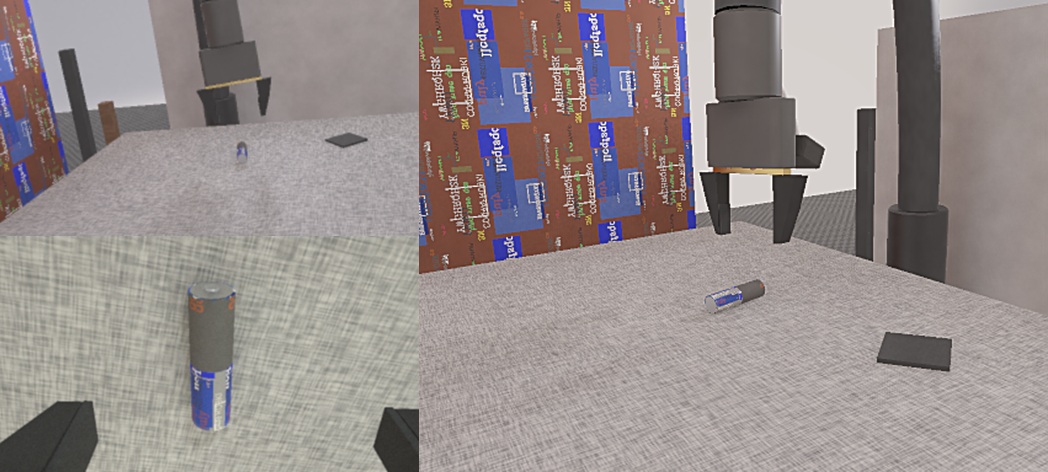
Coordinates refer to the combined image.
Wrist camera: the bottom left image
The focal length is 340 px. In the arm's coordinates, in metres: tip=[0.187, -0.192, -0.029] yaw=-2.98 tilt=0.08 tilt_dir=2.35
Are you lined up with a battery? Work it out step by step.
Battery: at (211, 353)
Where the gripper would land: (223, 331)
Error right in the picture ≈ -0.005 m
Error up in the picture ≈ -0.009 m
Picture right, in the arm's axes = (cos(yaw), sin(yaw)) = (cos(-2.98), sin(-2.98)) = (-0.987, -0.161)
Picture up, in the arm's axes = (-sin(yaw), cos(yaw)) = (0.161, -0.987)
Move = error right × picture right + error up × picture up = -0.005 × (-0.987, -0.161) + (-0.009) × (0.161, -0.987) = (0.003, 0.010) m
Goal = tip + move = (0.187, -0.192) + (0.003, 0.010) = (0.190, -0.182) m
Length of the move = √(0.003² + 0.010²) = 0.010 m
Lined up (within 0.02 m)? 0.010 < 0.02, so yes
